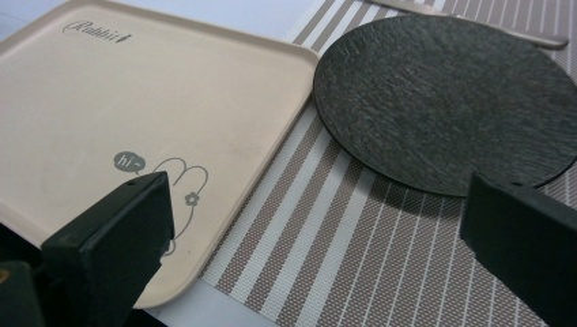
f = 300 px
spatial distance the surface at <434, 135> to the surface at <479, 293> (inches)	4.5
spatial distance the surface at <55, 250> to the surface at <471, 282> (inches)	8.5
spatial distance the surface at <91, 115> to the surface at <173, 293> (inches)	8.0
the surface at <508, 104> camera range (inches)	9.6
